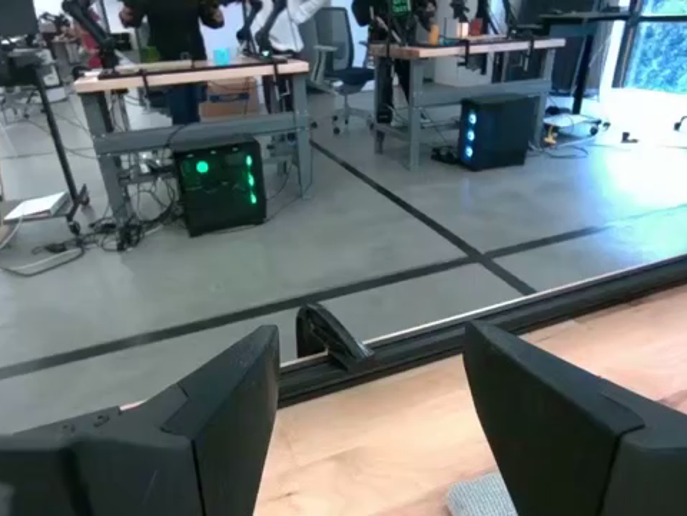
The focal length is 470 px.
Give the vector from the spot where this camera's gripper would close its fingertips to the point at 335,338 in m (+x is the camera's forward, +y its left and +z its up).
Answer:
(0.239, 0.012, -0.041)

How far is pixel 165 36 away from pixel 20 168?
1.72m

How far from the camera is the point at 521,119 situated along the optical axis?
3290 millimetres

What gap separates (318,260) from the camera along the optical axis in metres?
2.28

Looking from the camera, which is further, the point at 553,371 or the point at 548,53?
the point at 548,53

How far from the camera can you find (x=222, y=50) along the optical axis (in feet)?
8.88

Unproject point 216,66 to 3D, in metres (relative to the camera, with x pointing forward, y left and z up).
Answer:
(2.581, 0.713, 1.073)

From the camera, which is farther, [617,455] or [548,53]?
[548,53]

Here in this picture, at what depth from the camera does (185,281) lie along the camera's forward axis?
2.16 m

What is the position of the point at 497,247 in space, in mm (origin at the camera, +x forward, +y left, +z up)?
(2326, -760, 53)

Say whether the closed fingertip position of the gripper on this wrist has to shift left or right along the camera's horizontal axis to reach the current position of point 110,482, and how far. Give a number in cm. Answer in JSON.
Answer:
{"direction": "left", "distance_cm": 2.7}

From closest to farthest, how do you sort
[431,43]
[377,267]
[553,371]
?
1. [553,371]
2. [377,267]
3. [431,43]

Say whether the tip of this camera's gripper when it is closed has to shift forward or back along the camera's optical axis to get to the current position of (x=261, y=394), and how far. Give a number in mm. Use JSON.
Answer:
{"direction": "back", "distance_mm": 23}

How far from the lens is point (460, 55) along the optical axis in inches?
122.32

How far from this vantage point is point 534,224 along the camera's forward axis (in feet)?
8.39

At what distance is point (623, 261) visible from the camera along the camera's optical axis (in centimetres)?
215.3

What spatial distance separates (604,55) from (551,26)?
1.53 m

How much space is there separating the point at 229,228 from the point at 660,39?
4675 millimetres

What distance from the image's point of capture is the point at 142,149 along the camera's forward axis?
243.9 cm

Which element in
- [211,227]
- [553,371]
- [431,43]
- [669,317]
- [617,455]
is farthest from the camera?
[431,43]

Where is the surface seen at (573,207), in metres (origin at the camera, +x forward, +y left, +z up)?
(2.742, -1.335, 0.295)

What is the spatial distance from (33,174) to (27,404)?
7.928 ft

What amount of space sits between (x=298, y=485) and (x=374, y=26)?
12.428 feet

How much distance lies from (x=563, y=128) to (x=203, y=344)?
3710 millimetres

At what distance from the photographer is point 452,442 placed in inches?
11.57

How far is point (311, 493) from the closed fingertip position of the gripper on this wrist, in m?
0.19

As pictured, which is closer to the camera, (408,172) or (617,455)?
(617,455)
